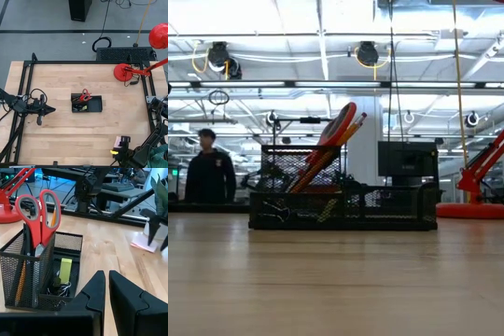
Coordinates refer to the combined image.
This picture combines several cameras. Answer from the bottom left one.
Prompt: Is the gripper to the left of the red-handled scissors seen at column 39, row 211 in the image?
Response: No.

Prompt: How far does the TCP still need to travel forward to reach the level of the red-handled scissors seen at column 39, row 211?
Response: 6.8 in.

